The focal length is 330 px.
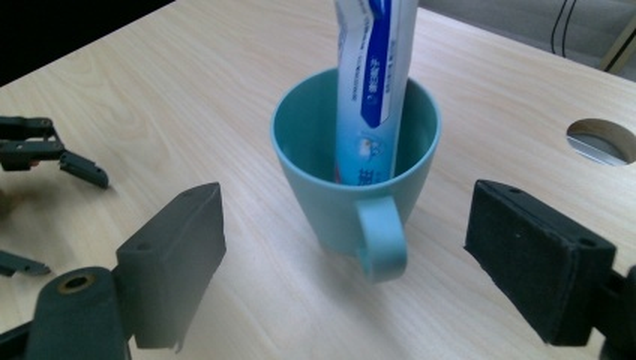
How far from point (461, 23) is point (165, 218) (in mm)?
405

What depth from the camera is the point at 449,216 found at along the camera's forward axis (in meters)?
0.239

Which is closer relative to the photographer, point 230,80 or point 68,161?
point 68,161

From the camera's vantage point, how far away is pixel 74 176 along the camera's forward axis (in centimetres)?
30.9

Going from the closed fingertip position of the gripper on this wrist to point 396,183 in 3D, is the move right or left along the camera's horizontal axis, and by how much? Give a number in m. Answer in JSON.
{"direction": "right", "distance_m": 0.026}

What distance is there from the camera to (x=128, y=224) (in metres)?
0.268

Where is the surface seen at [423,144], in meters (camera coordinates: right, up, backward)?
(0.061, 0.020, -0.188)

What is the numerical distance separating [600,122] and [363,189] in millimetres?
258

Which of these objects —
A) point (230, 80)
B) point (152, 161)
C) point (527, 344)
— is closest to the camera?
point (527, 344)

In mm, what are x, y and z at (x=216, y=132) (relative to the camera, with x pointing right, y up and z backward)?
(-98, 46, -318)

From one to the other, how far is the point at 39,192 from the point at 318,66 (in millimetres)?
300

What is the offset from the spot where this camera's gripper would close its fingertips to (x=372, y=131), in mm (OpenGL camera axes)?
(19, 31, -52)

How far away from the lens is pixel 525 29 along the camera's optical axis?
1.322 meters

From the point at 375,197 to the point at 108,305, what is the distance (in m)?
0.114

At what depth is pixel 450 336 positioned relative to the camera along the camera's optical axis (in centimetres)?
19.4

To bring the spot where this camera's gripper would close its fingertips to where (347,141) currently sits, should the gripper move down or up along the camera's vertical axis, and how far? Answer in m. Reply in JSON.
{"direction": "up", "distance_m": 0.027}

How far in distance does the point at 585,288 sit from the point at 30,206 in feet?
1.275

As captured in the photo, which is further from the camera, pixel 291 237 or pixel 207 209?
pixel 291 237

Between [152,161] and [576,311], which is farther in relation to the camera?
[152,161]

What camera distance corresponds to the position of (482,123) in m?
0.285

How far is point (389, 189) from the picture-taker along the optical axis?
5.77 inches

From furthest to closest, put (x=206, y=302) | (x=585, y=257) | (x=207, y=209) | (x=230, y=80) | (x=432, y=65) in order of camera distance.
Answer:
(x=230, y=80)
(x=432, y=65)
(x=206, y=302)
(x=207, y=209)
(x=585, y=257)

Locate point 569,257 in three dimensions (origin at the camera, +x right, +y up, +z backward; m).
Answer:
(0.049, -0.015, -0.063)

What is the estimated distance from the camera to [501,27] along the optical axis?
139.8 centimetres

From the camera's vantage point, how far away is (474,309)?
201 millimetres

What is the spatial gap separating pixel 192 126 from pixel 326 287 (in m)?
0.212

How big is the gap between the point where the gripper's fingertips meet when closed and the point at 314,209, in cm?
6.8
